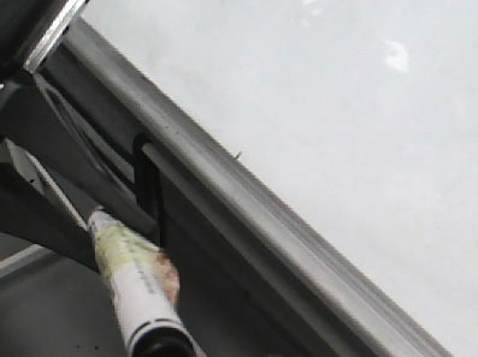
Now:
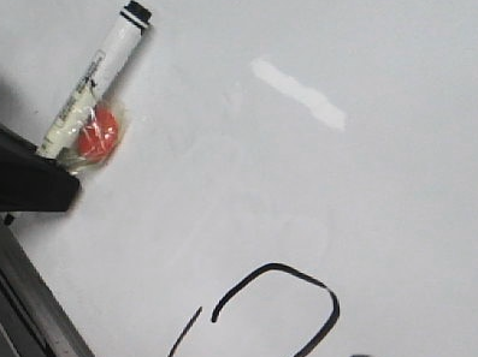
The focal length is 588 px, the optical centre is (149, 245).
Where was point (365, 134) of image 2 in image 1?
out of view
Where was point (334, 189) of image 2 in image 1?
out of view
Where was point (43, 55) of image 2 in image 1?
out of view
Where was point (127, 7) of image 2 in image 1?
out of view
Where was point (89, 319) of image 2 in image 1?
[196, 95]
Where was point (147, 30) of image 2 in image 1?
out of view
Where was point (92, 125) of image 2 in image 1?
out of view
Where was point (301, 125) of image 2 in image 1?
out of view
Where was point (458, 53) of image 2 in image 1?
out of view
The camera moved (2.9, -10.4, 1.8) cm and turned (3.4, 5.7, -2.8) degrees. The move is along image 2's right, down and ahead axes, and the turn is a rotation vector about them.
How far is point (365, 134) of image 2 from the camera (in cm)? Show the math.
In image 1: out of view, so can't triangulate
Depth ≈ 22.7 cm
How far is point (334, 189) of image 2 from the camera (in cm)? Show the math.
In image 1: out of view, so can't triangulate
Depth ≈ 23.4 cm
